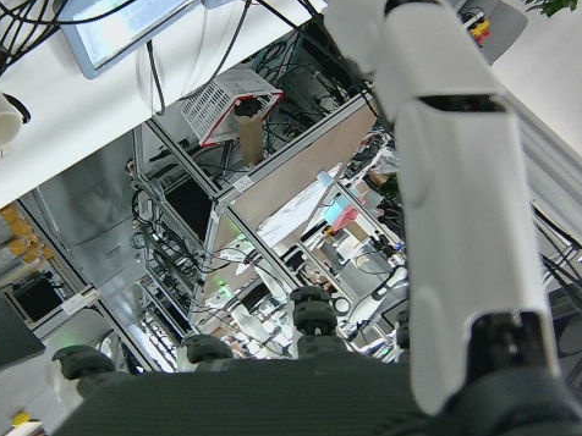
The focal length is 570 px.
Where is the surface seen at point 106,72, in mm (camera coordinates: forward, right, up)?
(1057, -350, 277)

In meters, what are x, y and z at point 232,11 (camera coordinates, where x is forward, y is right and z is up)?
(1.217, -0.126, 0.449)

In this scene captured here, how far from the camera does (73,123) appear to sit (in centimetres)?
110.6

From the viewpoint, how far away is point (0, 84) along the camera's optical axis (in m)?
0.875

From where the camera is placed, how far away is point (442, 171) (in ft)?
0.442

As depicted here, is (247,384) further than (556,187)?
No

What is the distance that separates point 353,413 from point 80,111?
3.522 feet

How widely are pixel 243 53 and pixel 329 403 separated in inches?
52.66

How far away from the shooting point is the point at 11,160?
3.446 ft

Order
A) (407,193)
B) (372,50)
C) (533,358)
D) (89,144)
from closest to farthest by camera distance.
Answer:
(533,358) < (407,193) < (372,50) < (89,144)

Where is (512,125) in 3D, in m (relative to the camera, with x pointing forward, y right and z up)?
(0.138, 0.053, 0.022)

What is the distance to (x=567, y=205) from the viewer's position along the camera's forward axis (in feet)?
1.889

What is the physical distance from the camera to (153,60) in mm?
1097

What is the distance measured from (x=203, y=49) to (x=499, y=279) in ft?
3.997

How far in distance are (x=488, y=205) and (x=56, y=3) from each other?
84.9 cm

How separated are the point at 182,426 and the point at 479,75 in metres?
0.153

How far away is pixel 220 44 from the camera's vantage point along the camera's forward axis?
50.70 inches

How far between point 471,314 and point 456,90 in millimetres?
93

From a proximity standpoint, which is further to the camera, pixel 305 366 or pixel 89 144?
pixel 89 144

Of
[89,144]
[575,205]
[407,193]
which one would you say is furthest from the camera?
[89,144]

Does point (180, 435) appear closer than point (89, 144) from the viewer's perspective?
Yes

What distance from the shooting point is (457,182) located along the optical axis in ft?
0.435

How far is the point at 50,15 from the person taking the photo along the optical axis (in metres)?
0.831
